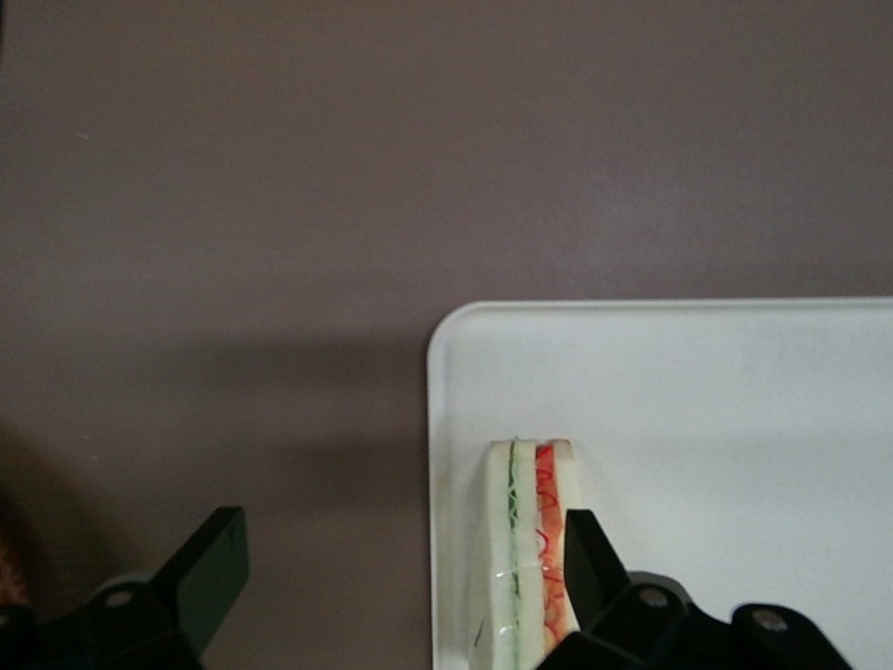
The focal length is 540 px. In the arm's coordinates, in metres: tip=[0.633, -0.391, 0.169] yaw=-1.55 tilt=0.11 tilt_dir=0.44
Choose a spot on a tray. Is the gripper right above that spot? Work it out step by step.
Tray: at (726, 406)
Spot straight below the gripper: (441, 413)
Error right in the image ≈ 0.168 m
Error up in the image ≈ 0.002 m
Image right, in the arm's axes = (cos(yaw), sin(yaw)) = (cos(-1.55), sin(-1.55)) = (0.021, -1.000)
Image up, in the arm's axes = (-sin(yaw), cos(yaw)) = (1.000, 0.021)
Move = error right · image right + error up · image up = 0.168 · (0.021, -1.000) + 0.002 · (1.000, 0.021) = (0.006, -0.168) m
New position = tip + move = (0.633, -0.391) + (0.006, -0.168) = (0.639, -0.559) m
Length of the move = √(0.006² + (-0.168)²) = 0.168 m
Lined up (within 0.02 m)? 0.168 ≥ 0.02, so no
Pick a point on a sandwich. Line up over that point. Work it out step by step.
Sandwich: at (523, 552)
Spot straight below the gripper: (441, 413)
Error right in the image ≈ 0.045 m
Error up in the image ≈ -0.065 m
Image right, in the arm's axes = (cos(yaw), sin(yaw)) = (cos(-1.55), sin(-1.55)) = (0.021, -1.000)
Image up, in the arm's axes = (-sin(yaw), cos(yaw)) = (1.000, 0.021)
Move = error right · image right + error up · image up = 0.045 · (0.021, -1.000) + (-0.065) · (1.000, 0.021) = (-0.064, -0.046) m
New position = tip + move = (0.633, -0.391) + (-0.064, -0.046) = (0.569, -0.437) m
Length of the move = √((-0.064)² + (-0.046)²) = 0.079 m
Lined up before the move (within 0.02 m)? 0.079 ≥ 0.02, so no
